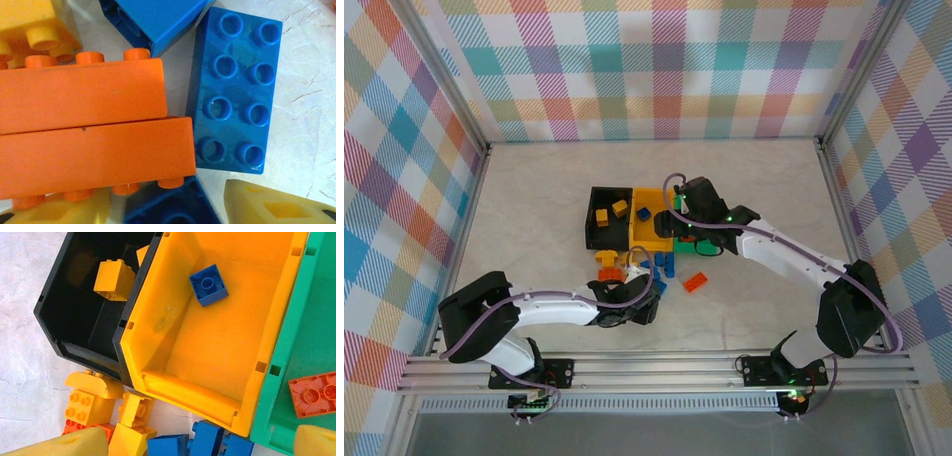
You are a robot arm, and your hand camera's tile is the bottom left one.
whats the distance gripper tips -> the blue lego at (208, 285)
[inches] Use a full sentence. Distance from the claw tips to the blue lego at (208, 285) is estimated at 7.9 in.
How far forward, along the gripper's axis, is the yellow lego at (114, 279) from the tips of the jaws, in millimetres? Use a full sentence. The fingertips would draw level with the yellow lego at (114, 279) after a forward move of 224 mm.
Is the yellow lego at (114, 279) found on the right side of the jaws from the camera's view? no
